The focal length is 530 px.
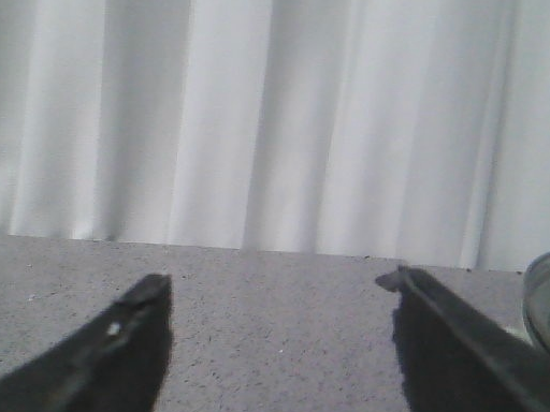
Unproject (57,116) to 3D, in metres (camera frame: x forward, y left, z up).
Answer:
(0.633, 0.258, 0.107)

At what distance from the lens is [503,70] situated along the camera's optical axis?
0.615m

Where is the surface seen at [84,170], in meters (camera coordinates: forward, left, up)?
(0.657, 0.235, 0.045)

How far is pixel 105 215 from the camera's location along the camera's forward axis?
0.677m

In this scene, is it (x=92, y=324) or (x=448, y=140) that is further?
(x=448, y=140)

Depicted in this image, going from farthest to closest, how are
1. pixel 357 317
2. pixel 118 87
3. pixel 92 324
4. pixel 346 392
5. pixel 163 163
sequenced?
pixel 163 163
pixel 118 87
pixel 357 317
pixel 346 392
pixel 92 324

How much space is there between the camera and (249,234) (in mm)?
685

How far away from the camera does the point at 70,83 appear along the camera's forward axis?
2.029 feet

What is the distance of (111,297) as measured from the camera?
56.2cm

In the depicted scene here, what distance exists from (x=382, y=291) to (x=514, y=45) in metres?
0.327

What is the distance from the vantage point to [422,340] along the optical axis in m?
0.093

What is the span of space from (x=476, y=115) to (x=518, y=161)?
9.2cm

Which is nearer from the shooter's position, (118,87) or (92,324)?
(92,324)

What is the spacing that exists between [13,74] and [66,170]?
12.6 centimetres

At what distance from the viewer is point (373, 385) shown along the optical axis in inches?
17.94

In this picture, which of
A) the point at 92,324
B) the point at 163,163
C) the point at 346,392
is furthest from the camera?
the point at 163,163

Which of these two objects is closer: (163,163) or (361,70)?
(361,70)

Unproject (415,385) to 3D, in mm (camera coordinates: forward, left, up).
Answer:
(99, -26, -33)

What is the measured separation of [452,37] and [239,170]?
290mm

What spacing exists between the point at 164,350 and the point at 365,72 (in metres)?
0.563

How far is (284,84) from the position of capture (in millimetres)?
629

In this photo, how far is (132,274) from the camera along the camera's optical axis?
24.01 inches

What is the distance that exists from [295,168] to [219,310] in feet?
0.687
